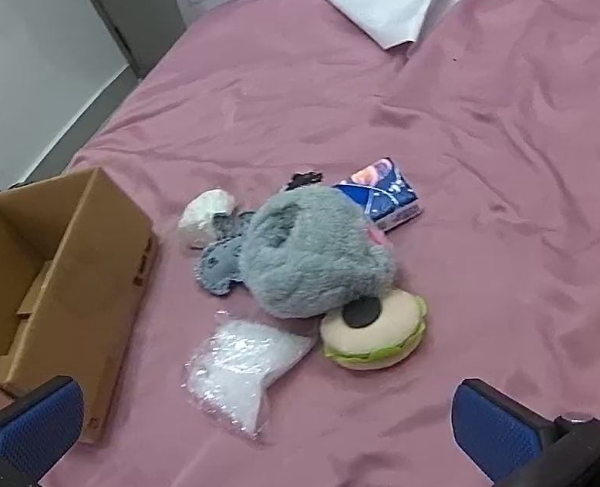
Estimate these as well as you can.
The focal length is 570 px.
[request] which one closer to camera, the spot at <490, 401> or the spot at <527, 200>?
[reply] The spot at <490, 401>.
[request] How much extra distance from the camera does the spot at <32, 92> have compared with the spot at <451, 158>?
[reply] 1.114 m.
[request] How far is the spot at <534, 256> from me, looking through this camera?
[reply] 0.318 m.
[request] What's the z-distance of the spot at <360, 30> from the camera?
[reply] 0.612 m.
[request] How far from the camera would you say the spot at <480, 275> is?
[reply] 0.344 m.
